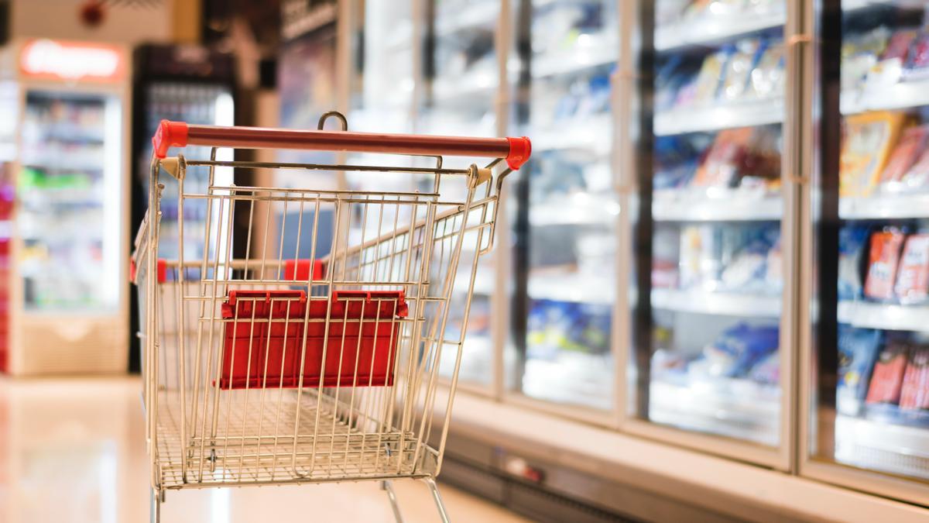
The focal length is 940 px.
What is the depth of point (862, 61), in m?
2.60
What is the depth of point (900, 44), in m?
2.58
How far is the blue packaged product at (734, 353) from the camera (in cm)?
320.3
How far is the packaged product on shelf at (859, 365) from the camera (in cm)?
268.2
